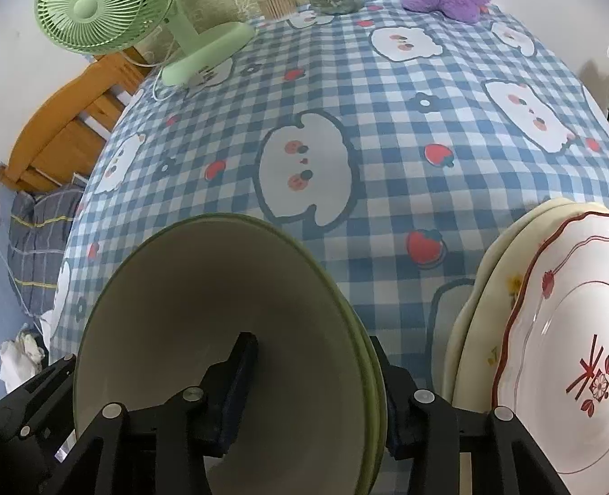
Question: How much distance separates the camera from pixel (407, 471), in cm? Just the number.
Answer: 11.1

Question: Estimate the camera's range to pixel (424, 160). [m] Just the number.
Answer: 0.181

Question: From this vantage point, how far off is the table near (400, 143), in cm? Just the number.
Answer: 19.2

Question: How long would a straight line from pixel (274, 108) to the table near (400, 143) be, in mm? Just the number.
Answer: 127

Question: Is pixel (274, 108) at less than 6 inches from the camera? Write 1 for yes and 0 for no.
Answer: 0

